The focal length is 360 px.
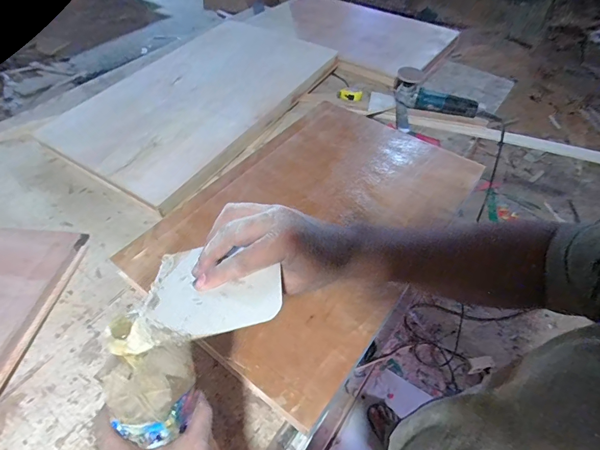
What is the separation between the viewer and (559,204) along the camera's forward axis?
192.7 centimetres

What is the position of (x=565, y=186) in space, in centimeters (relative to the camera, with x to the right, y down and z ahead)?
(145.4, -20.8, 199.8)

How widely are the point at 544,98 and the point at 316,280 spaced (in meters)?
2.58

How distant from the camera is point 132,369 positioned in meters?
0.31

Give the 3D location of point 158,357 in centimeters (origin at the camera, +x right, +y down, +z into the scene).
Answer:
(-12.3, 11.6, 31.7)

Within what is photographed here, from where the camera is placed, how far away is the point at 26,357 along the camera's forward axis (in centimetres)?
63.7

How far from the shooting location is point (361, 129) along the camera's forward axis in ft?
3.29

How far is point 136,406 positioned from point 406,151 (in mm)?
820

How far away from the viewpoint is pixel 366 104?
3.764 feet

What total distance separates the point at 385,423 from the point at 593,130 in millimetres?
2141

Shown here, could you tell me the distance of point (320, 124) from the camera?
1.01 metres

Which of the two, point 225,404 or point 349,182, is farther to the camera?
point 349,182

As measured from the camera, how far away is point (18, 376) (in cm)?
61.9

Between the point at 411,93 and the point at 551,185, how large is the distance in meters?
1.44

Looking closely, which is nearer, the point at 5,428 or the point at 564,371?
the point at 564,371

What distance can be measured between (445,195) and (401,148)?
168 mm

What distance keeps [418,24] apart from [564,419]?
1.52 metres

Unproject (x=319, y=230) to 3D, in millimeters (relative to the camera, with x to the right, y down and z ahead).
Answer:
(19, 6, 348)

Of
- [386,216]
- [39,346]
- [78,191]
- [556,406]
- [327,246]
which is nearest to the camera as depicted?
[556,406]

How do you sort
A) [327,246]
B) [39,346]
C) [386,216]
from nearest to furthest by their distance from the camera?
1. [327,246]
2. [39,346]
3. [386,216]

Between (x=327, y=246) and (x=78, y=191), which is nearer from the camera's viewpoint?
(x=327, y=246)

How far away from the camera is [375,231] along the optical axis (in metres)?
0.38

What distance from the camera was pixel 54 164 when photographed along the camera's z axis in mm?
957
